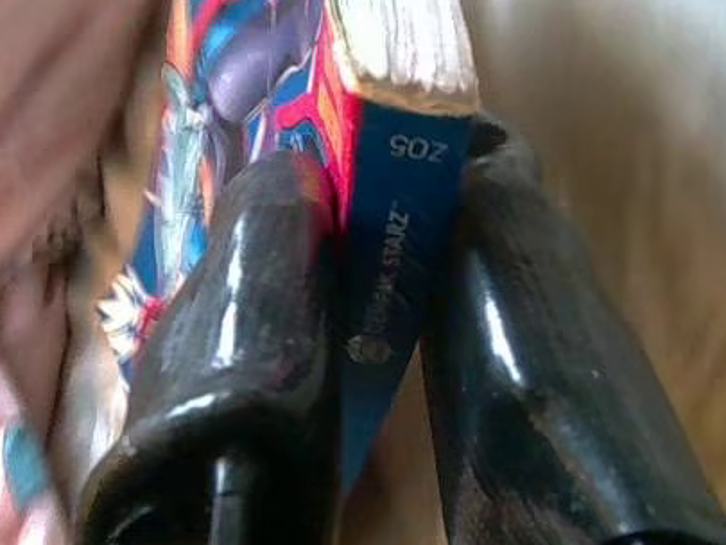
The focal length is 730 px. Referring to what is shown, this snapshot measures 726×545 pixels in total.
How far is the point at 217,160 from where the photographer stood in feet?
0.579

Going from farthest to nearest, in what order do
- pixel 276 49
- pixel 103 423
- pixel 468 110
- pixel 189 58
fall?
1. pixel 103 423
2. pixel 189 58
3. pixel 276 49
4. pixel 468 110

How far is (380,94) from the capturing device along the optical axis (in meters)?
0.065

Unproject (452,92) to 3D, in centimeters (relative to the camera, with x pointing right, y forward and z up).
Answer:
(0.8, 6.6, 1.7)

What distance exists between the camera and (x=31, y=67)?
28.9 centimetres

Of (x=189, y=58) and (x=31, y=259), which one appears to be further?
(x=31, y=259)

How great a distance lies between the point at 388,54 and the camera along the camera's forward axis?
67 millimetres

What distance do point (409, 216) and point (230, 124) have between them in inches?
4.19

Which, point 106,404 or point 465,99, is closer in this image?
point 465,99

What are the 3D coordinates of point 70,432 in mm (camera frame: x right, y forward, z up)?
(-126, 309, -68)

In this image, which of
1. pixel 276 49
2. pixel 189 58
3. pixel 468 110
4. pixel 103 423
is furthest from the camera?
pixel 103 423

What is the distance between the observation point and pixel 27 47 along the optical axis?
0.932 feet

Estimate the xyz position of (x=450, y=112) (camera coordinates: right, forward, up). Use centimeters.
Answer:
(0.8, 6.6, 1.5)

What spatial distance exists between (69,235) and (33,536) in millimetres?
127

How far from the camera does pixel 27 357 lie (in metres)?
0.328

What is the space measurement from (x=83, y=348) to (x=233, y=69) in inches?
7.45

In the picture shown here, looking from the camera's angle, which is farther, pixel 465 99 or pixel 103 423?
pixel 103 423

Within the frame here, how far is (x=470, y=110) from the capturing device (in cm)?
6.6

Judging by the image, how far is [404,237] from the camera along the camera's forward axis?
74 millimetres

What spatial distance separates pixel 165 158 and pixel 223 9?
0.059 m

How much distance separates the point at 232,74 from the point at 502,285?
12.4 cm

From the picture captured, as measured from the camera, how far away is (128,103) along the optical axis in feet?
1.008

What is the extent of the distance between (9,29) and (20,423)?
0.164 meters
